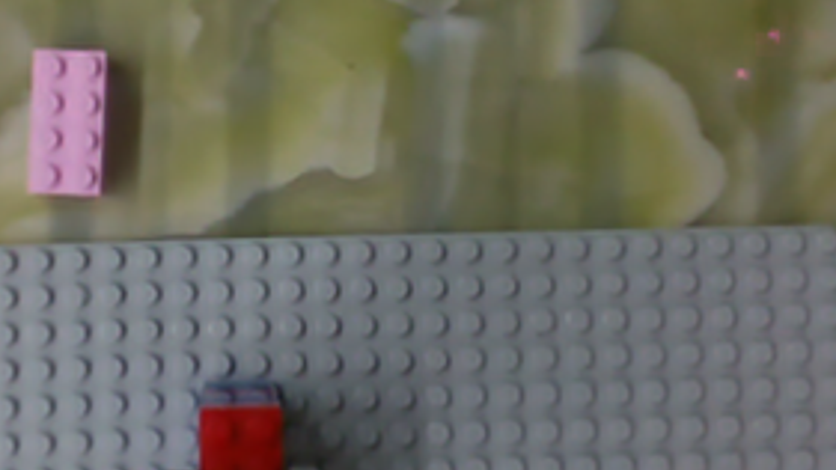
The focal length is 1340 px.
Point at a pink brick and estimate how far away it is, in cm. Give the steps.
Pixel: (66, 69)
Edges: (68, 52), (68, 194)
Apparent span = 194 − 52 = 142 px
Physical span ≈ 3.1 cm
Depth = focal length × physical span / apparent span = 1340 × 3.1 / 142 = 29.3 cm
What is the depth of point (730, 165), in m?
0.302
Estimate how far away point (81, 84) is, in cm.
29.2
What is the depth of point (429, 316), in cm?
29.5
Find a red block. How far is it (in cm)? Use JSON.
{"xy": [239, 432], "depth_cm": 22.8}
